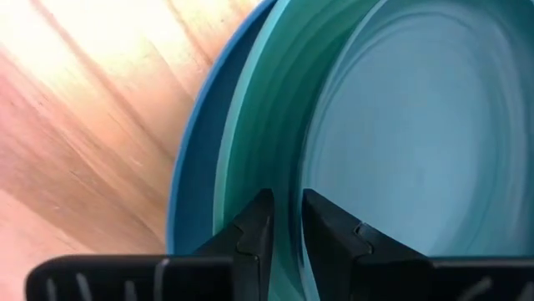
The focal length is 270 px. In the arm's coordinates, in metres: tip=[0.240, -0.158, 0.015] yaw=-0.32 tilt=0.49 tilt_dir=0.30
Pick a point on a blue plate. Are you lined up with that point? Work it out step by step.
Blue plate: at (193, 176)
Spot straight below the gripper: (281, 193)
Error right in the picture ≈ -0.037 m
Error up in the picture ≈ 0.010 m
Picture right, in the arm's axes = (cos(yaw), sin(yaw)) = (cos(-0.32), sin(-0.32)) = (0.949, -0.315)
Picture up, in the arm's axes = (-sin(yaw), cos(yaw)) = (0.315, 0.949)
Move = error right × picture right + error up × picture up = -0.037 × (0.949, -0.315) + 0.010 × (0.315, 0.949) = (-0.032, 0.021) m
New position = tip + move = (0.240, -0.158) + (-0.032, 0.021) = (0.208, -0.137) m
Length of the move = √((-0.032)² + 0.021²) = 0.038 m
Lined up (within 0.02 m)? 0.038 ≥ 0.02, so no
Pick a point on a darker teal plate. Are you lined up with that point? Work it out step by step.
Darker teal plate: at (271, 138)
Spot straight below the gripper: (281, 193)
Error right in the picture ≈ -0.005 m
Error up in the picture ≈ 0.025 m
Picture right, in the arm's axes = (cos(yaw), sin(yaw)) = (cos(-0.32), sin(-0.32)) = (0.949, -0.315)
Picture up, in the arm's axes = (-sin(yaw), cos(yaw)) = (0.315, 0.949)
Move = error right × picture right + error up × picture up = -0.005 × (0.949, -0.315) + 0.025 × (0.315, 0.949) = (0.003, 0.025) m
New position = tip + move = (0.240, -0.158) + (0.003, 0.025) = (0.243, -0.133) m
Length of the move = √(0.003² + 0.025²) = 0.025 m
Lined up (within 0.02 m)? 0.025 ≥ 0.02, so no
